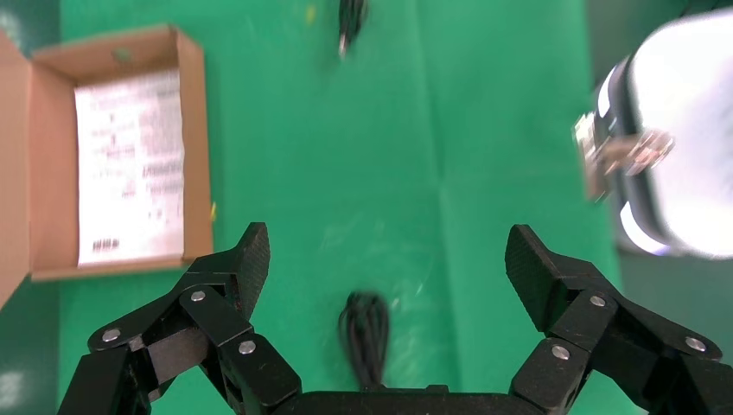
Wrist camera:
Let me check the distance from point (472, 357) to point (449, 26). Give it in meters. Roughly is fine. I'd say 0.33 m.
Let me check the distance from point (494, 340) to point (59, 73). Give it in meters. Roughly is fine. I'd say 0.55 m.
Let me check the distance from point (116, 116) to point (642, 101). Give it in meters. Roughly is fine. I'd say 0.57 m.
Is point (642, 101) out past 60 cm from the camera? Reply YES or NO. NO
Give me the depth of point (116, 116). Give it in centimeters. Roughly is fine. About 43 cm.
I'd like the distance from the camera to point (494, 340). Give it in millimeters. Depth: 347 mm.
